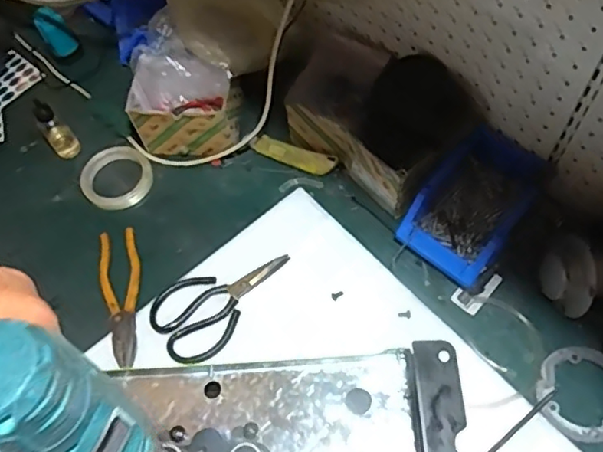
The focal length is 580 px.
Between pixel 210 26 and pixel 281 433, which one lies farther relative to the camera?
pixel 210 26

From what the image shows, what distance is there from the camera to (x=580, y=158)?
685 mm

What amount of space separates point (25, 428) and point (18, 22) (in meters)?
1.01

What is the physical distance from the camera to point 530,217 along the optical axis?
2.242 ft

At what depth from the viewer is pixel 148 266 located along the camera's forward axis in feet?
2.51

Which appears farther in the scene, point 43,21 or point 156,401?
point 43,21

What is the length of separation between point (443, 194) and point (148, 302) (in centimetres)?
41.4

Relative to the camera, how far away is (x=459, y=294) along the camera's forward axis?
0.72 meters

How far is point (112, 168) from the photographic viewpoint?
84.9 centimetres

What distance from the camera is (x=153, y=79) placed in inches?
31.96

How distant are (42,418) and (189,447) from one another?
0.759ft

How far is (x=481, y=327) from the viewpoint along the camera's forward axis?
708 mm

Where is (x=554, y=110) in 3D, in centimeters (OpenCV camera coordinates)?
(29.1, -13.3, 66.1)

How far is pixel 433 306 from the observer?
725mm

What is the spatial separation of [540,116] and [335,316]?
13.58 inches

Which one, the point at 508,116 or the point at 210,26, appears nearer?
the point at 508,116

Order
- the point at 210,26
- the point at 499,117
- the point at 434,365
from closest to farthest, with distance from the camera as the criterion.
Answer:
1. the point at 434,365
2. the point at 499,117
3. the point at 210,26

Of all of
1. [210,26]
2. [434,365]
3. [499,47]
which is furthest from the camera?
[210,26]

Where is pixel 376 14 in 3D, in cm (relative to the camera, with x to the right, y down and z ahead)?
(10.1, -28.4, 77.3)

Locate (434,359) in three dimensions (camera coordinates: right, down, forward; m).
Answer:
(0.089, 0.089, 0.385)

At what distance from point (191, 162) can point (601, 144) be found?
541 millimetres

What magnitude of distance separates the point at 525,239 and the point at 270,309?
1.054 feet

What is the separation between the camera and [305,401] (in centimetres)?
42.6
